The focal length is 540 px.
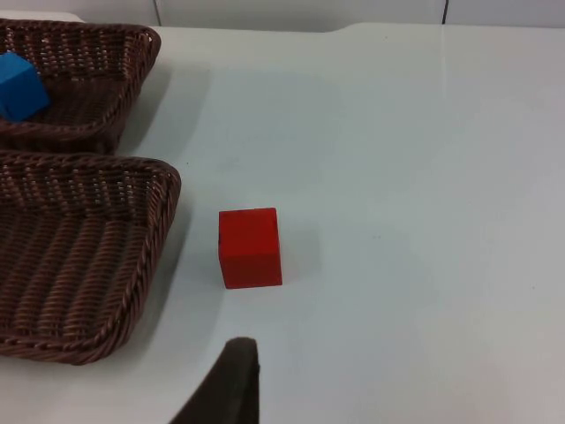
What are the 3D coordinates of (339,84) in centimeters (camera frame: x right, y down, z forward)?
(7.0, -17.2, 65.0)

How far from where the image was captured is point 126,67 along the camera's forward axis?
64.2 cm

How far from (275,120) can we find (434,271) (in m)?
0.257

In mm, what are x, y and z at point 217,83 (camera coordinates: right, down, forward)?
(-79, -177, 665)

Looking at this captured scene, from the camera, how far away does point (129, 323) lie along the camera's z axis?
38.5 centimetres

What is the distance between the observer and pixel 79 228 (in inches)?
19.88

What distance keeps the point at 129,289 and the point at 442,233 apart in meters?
0.280

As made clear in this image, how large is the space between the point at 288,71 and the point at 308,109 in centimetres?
8.0

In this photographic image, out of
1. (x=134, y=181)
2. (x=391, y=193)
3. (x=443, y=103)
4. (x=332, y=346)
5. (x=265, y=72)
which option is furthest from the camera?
(x=265, y=72)

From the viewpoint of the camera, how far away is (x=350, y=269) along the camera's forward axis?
474 mm

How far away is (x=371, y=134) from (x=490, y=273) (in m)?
0.204

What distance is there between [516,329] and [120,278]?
32.8 centimetres

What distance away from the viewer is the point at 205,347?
1.419 feet

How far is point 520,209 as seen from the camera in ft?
1.668

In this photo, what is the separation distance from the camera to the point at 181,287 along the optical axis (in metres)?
0.471

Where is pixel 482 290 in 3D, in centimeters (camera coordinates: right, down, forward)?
(16.8, 5.3, 45.4)

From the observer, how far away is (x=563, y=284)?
0.452m

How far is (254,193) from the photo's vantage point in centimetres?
54.0

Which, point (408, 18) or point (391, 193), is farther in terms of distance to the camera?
point (408, 18)

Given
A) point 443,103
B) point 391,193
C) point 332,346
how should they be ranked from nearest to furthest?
point 332,346, point 391,193, point 443,103

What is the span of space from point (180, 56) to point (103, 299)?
38.4 cm

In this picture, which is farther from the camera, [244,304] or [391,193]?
[391,193]

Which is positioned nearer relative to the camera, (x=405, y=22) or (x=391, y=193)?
(x=391, y=193)
